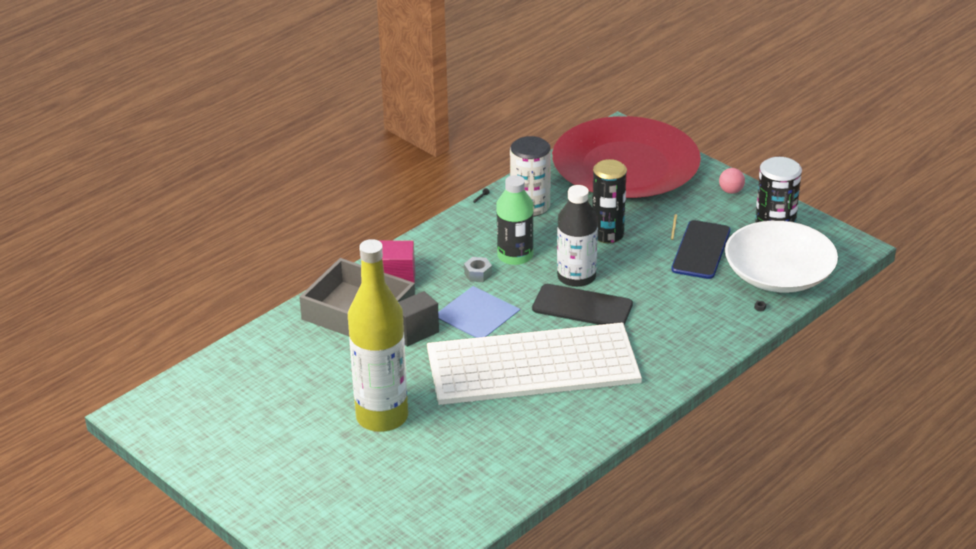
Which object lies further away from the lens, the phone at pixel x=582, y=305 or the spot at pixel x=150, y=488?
The spot at pixel x=150, y=488.
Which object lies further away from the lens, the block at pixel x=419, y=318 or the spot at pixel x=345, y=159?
The spot at pixel x=345, y=159.
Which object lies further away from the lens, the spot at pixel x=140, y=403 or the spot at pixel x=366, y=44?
The spot at pixel x=366, y=44.
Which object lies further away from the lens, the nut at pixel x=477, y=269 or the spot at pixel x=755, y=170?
The spot at pixel x=755, y=170.
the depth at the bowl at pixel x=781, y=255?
9.5 ft.
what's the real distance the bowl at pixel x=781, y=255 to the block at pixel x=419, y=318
2.0 ft.
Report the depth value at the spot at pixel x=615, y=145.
10.4 ft.
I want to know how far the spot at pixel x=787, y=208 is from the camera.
9.5 ft.
